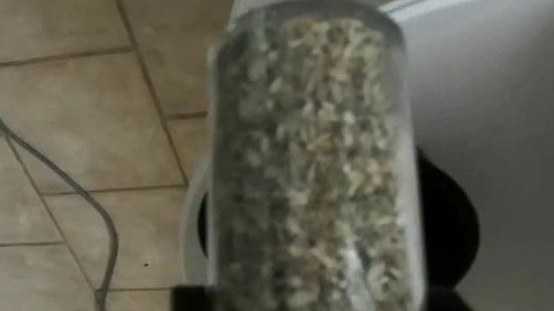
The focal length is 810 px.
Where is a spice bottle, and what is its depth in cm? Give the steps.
Location: (315, 193)
Opposite edges: (211, 193), (416, 182)
Size in the image = √((416 − 211)² + (193 − 182)²) = 205 px
True size ≈ 3.7 cm
Depth = focal length × true size ÷ size in the image = 810 × 3.7 ÷ 205 = 14.6 cm
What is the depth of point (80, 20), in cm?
128.7
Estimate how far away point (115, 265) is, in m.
1.77
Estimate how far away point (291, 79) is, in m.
0.15
